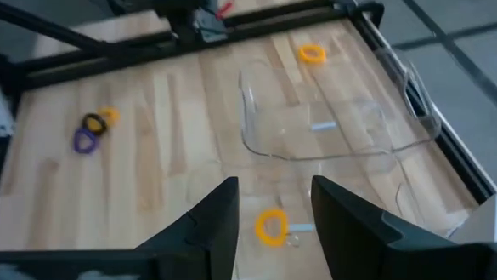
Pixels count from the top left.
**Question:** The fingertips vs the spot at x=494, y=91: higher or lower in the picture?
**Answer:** lower

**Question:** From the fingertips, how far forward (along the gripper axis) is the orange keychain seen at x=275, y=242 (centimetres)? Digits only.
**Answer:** 21.8

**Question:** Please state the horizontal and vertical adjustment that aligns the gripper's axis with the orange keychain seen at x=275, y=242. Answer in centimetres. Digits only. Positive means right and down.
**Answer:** [1.9, 20.9]

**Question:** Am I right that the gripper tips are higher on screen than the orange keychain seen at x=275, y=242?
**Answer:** yes

